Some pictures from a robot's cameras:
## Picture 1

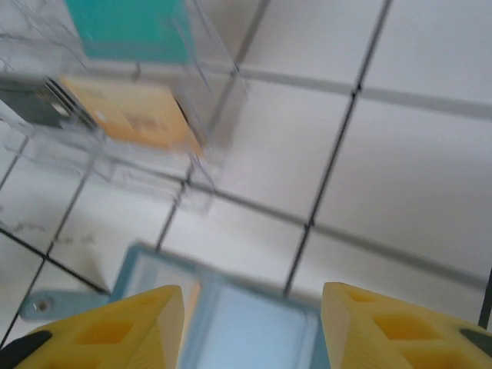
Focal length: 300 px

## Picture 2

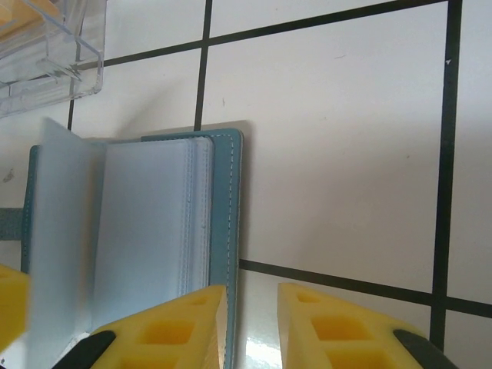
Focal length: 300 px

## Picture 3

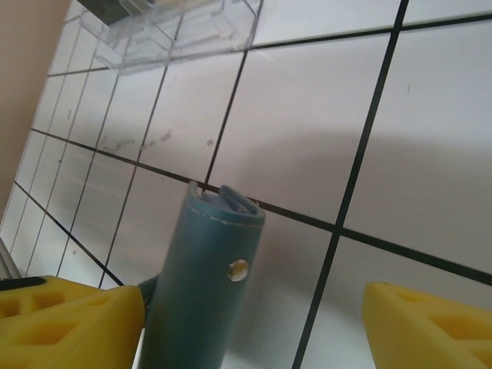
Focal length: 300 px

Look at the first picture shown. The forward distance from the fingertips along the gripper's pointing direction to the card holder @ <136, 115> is 0.125 m.
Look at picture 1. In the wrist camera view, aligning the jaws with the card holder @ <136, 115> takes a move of 0.072 m to the left and 0.027 m up.
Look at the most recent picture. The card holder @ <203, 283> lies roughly 0.018 m from the fingertips.
